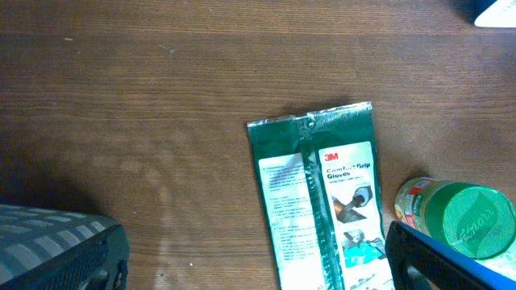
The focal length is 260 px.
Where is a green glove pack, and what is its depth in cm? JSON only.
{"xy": [314, 148], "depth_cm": 29.9}
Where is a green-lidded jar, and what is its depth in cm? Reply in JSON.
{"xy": [461, 212], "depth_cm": 22.8}
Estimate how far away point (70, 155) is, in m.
0.314
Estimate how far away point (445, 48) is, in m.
0.319
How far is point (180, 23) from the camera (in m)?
0.320
